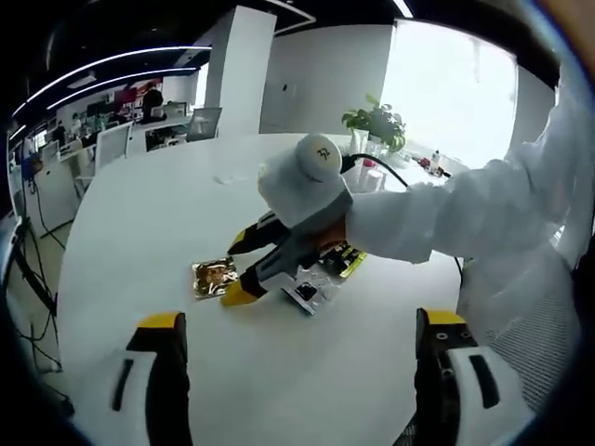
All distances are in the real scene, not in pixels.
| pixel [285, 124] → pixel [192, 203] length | 320cm |
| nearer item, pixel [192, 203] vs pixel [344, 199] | pixel [344, 199] |
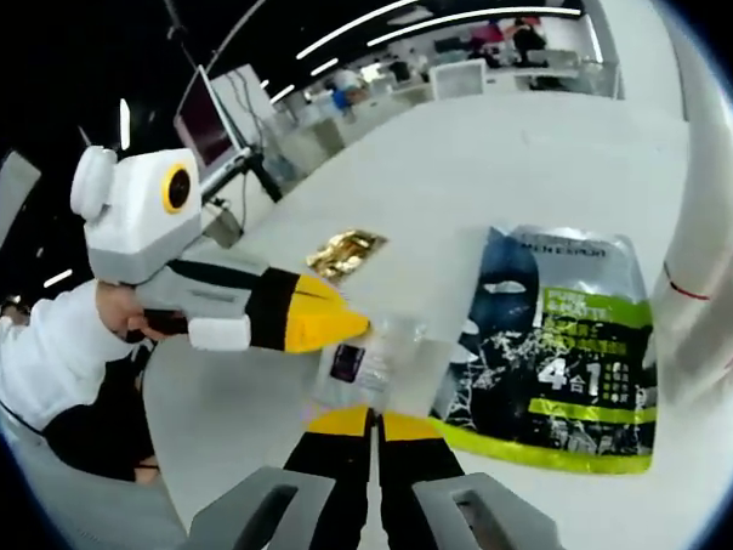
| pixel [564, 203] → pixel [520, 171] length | 8cm |
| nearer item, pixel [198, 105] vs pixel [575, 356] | pixel [575, 356] |
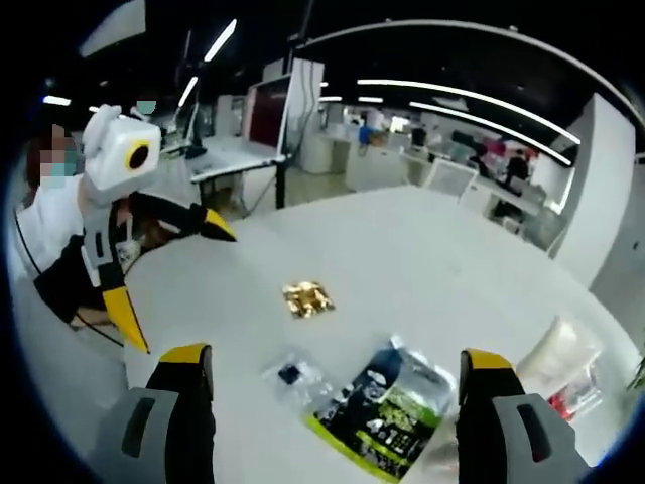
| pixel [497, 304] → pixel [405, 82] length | 441cm |
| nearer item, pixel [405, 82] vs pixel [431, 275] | pixel [431, 275] |
